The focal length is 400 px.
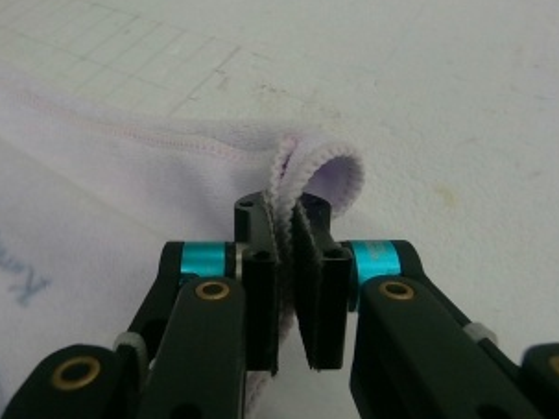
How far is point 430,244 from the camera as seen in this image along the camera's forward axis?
148 mm

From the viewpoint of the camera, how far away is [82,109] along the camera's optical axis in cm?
18.1

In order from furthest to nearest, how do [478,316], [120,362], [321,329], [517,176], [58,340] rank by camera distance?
[517,176]
[478,316]
[58,340]
[321,329]
[120,362]

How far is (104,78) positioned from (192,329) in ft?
0.63

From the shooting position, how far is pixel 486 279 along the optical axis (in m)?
0.14

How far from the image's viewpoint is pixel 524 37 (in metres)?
0.22

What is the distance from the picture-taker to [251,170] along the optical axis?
0.13m

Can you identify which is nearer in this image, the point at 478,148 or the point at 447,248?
the point at 447,248

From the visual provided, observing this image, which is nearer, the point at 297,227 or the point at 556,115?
the point at 297,227

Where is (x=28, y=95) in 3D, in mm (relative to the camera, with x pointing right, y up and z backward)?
(-127, 58, -191)

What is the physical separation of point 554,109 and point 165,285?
189mm

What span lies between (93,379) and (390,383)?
44 millimetres

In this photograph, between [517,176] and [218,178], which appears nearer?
[218,178]

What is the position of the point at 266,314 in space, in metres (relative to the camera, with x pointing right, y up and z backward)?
(-0.003, -0.021, -0.079)

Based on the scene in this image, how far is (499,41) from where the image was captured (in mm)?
217

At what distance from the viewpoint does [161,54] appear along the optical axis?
0.722ft

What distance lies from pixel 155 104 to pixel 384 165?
11.3cm

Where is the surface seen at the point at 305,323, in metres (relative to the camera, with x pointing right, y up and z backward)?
(0.005, -0.024, -0.086)

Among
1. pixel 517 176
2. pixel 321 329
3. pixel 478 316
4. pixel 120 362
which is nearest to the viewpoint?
pixel 120 362

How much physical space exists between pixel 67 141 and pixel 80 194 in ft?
0.11

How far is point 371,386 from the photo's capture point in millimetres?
70

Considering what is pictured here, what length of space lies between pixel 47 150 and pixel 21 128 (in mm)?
24

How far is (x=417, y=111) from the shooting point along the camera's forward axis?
0.616ft
